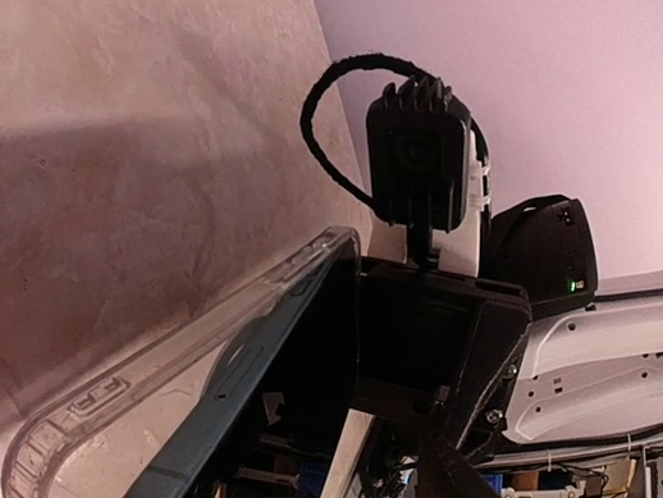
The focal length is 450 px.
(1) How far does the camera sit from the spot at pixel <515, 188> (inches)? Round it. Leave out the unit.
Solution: 23
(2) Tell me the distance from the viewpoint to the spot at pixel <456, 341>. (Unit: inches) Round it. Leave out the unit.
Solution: 7
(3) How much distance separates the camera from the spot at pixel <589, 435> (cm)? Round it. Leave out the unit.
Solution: 65
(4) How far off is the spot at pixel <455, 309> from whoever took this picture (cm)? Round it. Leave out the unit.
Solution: 18
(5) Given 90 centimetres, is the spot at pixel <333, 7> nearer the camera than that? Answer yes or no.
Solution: Yes
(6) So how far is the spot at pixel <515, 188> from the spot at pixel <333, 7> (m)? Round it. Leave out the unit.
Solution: 0.36
